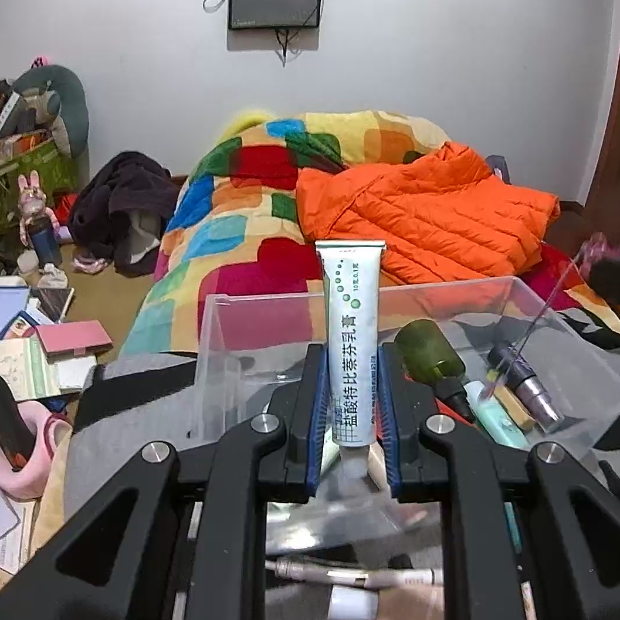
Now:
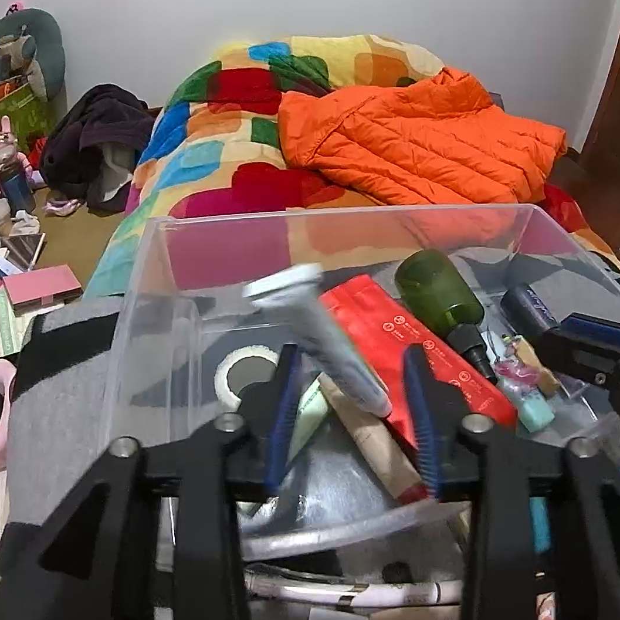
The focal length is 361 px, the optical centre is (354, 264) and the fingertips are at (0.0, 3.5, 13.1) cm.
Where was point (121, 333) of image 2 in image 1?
[200, 381]
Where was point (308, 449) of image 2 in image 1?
[332, 471]
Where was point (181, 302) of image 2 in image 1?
[230, 361]
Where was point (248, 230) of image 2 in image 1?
[281, 306]
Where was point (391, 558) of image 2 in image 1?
[396, 552]
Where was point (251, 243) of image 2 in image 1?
[283, 315]
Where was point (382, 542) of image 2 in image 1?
[388, 540]
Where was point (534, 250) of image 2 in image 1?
[516, 314]
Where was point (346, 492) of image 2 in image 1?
[359, 503]
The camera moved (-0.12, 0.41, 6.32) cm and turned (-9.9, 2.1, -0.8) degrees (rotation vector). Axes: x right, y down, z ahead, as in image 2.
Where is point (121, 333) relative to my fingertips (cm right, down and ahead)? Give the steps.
In image 1: (200, 381)
Lens distortion: too large to triangulate
Estimated depth ≈ 11.2 cm
Right of the camera ≈ -8.7 cm
Down from the camera ≈ 2.6 cm
From the fingertips = (right, down, depth) − fingertips = (-8.7, 2.6, 11.2) − (0.0, 3.5, 13.1) = (-8.7, -0.9, -1.9) cm
Would the fingertips close on that exact spot? no
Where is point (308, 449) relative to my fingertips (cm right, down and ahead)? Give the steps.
In image 1: (332, 471)
Lens distortion: too large to triangulate
Estimated depth ≈ 16.2 cm
Right of the camera ≈ -2.3 cm
Down from the camera ≈ 9.2 cm
From the fingertips = (right, down, depth) − fingertips = (-2.3, 9.2, 16.2) − (0.0, 3.5, 13.1) = (-2.3, 5.7, 3.1) cm
Would the fingertips close on that exact spot? no
